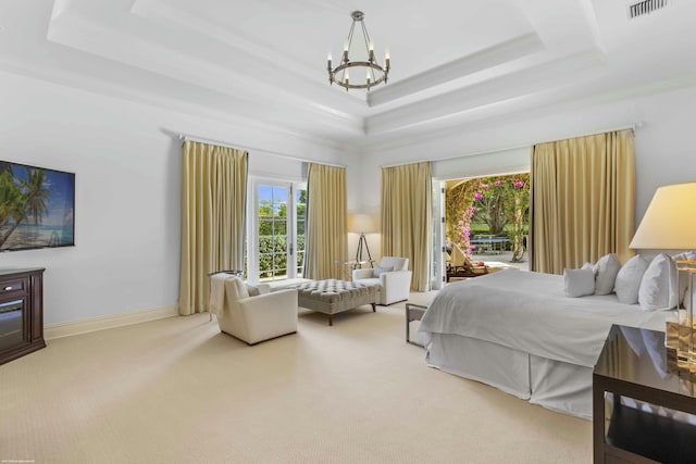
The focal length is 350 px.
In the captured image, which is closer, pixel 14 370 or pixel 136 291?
pixel 14 370

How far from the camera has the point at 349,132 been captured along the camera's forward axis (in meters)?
6.16

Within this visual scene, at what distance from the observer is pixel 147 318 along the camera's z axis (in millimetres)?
4496

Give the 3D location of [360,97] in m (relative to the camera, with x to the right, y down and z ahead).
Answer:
(0.19, -2.04, 5.28)

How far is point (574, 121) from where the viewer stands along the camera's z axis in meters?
4.73

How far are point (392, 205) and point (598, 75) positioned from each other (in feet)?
12.2

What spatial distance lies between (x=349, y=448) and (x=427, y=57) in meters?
4.05

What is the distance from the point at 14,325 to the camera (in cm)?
320

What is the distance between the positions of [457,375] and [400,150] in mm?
4790

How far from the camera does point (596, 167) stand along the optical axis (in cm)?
450

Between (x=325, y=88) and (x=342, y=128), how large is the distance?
1.16m

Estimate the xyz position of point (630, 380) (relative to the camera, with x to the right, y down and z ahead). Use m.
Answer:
(0.93, 0.49, 1.15)

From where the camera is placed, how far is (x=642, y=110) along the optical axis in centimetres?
424

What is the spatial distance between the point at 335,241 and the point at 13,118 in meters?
4.72

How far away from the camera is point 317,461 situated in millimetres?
1841

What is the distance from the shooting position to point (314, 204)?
6.44 metres

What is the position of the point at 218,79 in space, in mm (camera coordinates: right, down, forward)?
(-1537, -1801, 4129)

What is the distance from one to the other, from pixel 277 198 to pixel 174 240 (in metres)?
1.89

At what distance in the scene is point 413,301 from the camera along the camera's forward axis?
18.4 ft

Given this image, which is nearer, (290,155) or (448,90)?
(448,90)

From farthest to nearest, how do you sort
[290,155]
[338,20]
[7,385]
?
1. [290,155]
2. [338,20]
3. [7,385]

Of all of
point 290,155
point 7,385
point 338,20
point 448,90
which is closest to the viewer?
point 7,385

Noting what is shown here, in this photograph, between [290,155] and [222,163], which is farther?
[290,155]
